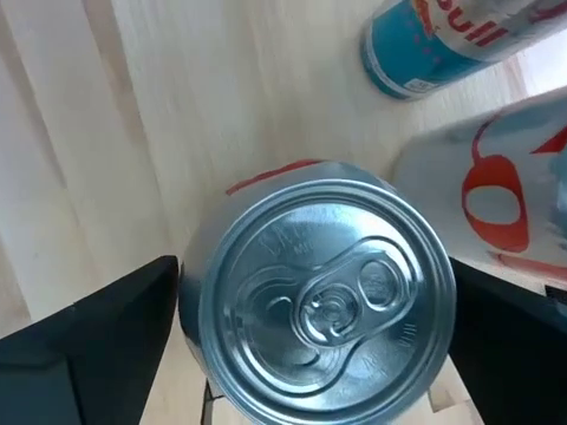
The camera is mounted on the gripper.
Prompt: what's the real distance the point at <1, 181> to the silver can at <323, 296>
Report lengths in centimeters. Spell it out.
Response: Twenty-three centimetres

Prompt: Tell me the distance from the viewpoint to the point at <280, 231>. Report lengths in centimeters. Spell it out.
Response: Eight centimetres

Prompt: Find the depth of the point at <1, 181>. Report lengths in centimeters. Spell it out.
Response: Twenty-two centimetres

